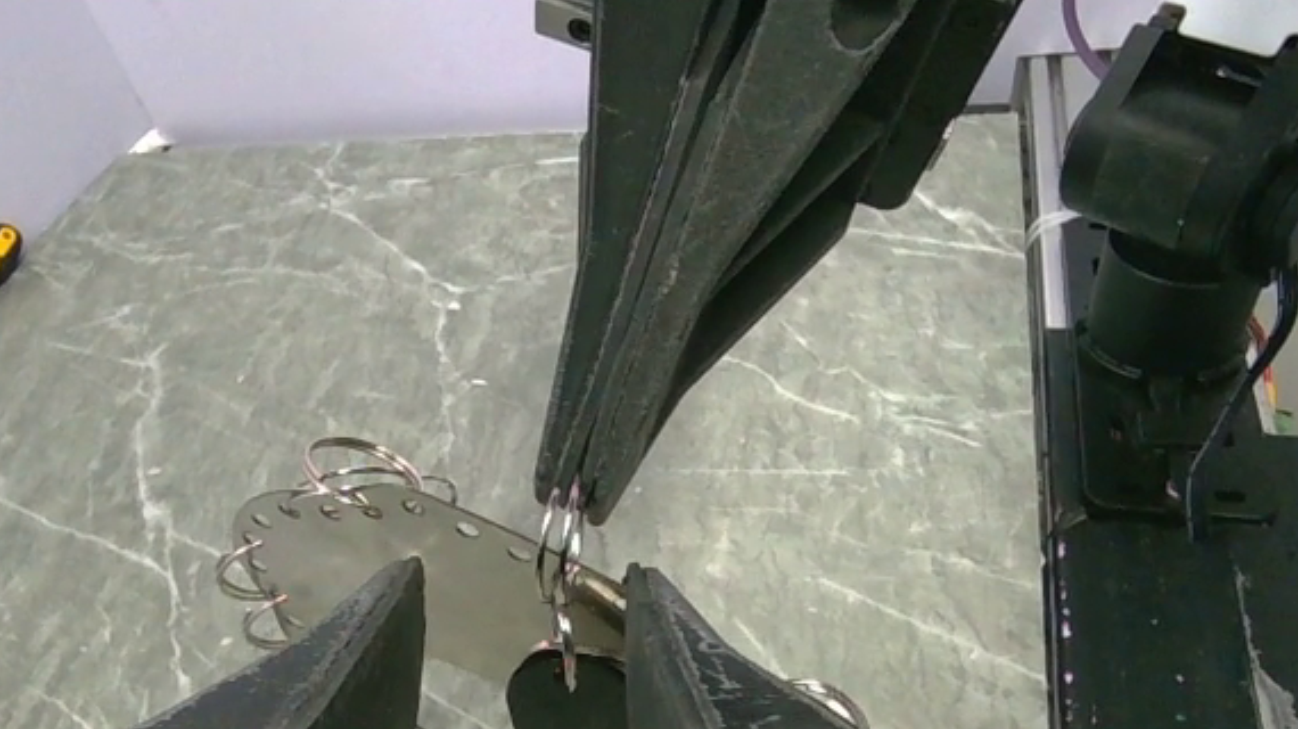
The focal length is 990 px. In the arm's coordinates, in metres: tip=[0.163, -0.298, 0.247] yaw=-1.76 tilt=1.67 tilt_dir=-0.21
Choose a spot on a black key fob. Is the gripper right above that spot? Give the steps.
Black key fob: at (570, 725)
Spot straight below the gripper: (553, 652)
Gap right in the picture ≈ 0.000 m
Gap up in the picture ≈ -0.006 m
Picture right, in the arm's axes = (cos(yaw), sin(yaw)) = (cos(-1.76), sin(-1.76)) = (-0.188, -0.982)
Picture up, in the arm's axes = (-sin(yaw), cos(yaw)) = (0.982, -0.188)
Move = gap right × picture right + gap up × picture up = 0.000 × (-0.188, -0.982) + (-0.006) × (0.982, -0.188) = (-0.006, 0.001) m
Target = tip + move = (0.163, -0.298) + (-0.006, 0.001) = (0.157, -0.297) m
Length of the move = √((-0.006)² + 0.001²) = 0.006 m
Lined up (within 0.02 m)? 0.006 < 0.02, so yes
